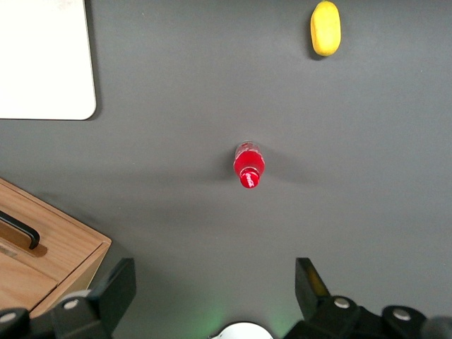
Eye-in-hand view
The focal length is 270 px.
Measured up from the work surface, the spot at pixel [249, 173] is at 0.190 meters.
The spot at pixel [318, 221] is 0.000 meters above the work surface.
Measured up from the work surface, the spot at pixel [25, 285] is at 0.187 meters.
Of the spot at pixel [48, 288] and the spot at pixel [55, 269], the spot at pixel [48, 288] is higher.
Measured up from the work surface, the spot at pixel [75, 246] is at 0.071 meters.
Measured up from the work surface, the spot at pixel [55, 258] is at 0.118 meters.
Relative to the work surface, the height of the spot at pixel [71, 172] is 0.000 meters.
